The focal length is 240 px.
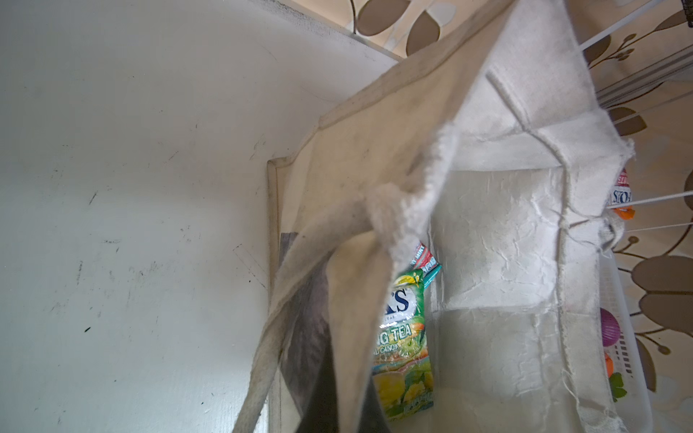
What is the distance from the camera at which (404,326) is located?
0.815 ft

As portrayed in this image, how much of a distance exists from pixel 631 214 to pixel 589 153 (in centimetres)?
48.1

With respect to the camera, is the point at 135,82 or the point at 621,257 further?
the point at 621,257

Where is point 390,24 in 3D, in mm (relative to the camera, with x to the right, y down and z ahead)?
(88, -353, 475)

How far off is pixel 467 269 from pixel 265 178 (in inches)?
10.85

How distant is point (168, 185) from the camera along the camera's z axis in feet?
0.901

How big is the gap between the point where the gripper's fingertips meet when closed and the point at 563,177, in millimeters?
187

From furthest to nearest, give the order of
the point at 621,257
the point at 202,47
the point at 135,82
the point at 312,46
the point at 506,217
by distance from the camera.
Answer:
the point at 621,257 → the point at 312,46 → the point at 202,47 → the point at 135,82 → the point at 506,217

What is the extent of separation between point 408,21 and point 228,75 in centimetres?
35.8

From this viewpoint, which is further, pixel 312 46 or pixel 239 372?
pixel 312 46

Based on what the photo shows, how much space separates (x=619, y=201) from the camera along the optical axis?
0.421 m

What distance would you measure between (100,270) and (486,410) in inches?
15.67

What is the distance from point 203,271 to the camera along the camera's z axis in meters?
0.273

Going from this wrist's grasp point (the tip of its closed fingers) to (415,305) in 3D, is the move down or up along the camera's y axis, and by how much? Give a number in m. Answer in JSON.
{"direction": "down", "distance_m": 0.038}

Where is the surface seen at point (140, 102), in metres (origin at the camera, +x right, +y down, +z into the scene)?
(-0.239, -0.123, 0.279)

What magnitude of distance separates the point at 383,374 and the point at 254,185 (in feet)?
0.836

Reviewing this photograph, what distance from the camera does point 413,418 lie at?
252 mm

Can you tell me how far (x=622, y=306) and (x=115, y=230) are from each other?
0.907 metres

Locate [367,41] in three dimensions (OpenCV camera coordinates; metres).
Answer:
(0.043, -0.335, 0.494)

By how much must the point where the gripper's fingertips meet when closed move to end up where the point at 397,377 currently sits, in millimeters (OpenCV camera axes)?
(52, 99, 146)

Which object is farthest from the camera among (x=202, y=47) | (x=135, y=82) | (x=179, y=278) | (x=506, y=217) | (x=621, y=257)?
(x=621, y=257)

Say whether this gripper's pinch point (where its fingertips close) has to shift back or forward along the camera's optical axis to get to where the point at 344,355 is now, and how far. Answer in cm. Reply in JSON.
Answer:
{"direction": "back", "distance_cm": 2.2}

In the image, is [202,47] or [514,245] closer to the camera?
[514,245]

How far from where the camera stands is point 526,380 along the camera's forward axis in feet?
0.744

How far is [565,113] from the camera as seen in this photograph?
0.382 feet

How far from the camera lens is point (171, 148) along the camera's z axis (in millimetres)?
284

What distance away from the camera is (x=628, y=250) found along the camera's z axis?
0.598 m
